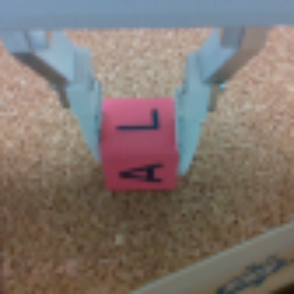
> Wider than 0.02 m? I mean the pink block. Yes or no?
Yes.
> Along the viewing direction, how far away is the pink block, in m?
0.167 m, roughly.
